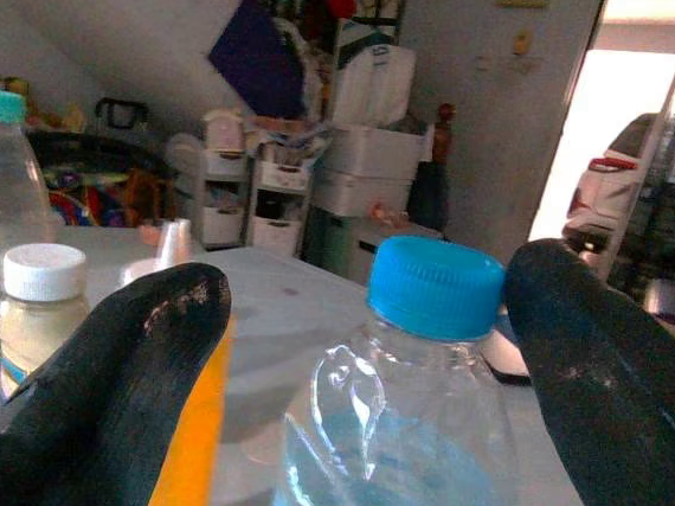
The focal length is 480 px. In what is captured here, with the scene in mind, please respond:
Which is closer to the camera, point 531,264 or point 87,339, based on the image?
point 87,339

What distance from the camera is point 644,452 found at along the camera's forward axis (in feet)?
0.20

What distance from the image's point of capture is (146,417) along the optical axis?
0.223 feet

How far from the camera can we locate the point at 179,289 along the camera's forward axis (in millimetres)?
81

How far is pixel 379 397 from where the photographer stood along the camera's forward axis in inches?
4.25

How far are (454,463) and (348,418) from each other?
0.97 inches

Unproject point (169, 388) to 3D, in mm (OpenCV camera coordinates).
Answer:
(-27, 22, 76)

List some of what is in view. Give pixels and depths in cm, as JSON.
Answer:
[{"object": "blue cap", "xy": [435, 289], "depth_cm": 9.7}]

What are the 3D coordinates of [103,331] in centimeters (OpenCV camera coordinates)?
(-3.3, 1.1, 6.6)

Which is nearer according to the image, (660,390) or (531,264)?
(660,390)

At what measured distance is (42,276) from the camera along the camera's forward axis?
0.24 meters

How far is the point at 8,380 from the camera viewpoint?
25.5 centimetres

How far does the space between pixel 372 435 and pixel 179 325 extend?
0.05 m

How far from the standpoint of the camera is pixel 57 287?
0.25 m

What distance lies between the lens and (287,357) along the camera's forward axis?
0.47m

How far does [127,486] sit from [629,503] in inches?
2.67

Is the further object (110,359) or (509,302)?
(509,302)
